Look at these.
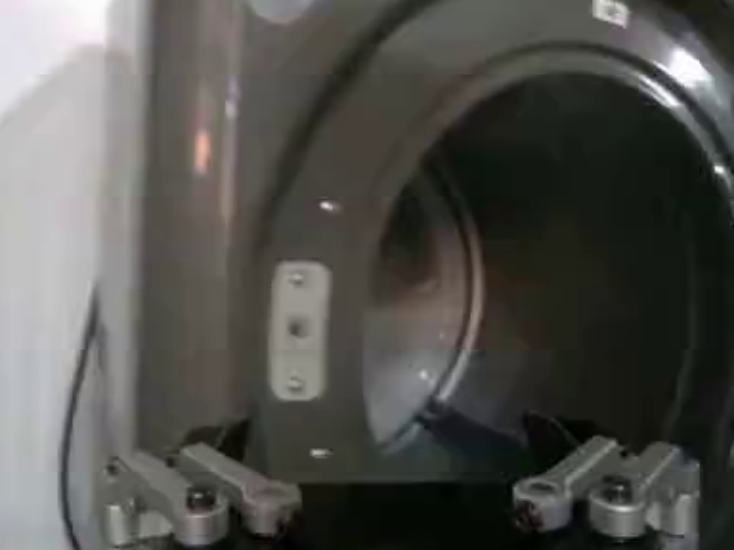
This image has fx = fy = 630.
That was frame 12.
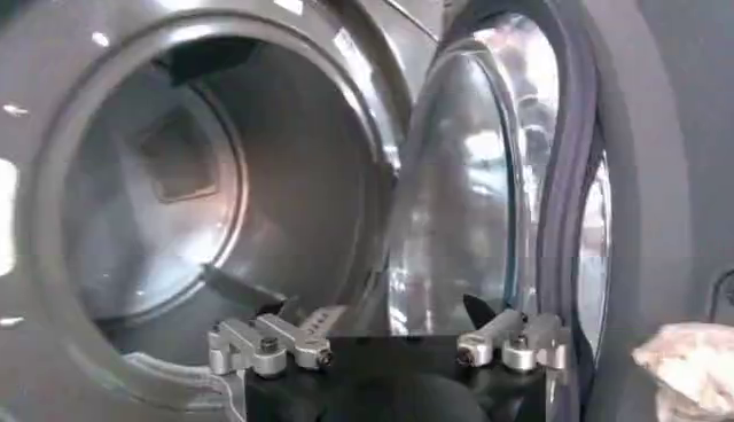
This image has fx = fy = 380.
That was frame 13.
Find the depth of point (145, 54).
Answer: 33.3 cm
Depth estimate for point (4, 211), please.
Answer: 27.3 cm
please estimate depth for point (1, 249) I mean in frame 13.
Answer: 27.5 cm
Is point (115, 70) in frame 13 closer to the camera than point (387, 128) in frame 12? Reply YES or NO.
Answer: YES
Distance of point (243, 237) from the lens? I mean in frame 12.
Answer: 37.6 cm
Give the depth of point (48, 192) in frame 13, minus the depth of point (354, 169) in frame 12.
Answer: -11.3 cm
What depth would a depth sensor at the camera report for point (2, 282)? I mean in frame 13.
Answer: 27.9 cm
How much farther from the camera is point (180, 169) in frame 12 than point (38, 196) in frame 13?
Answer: 7.9 cm
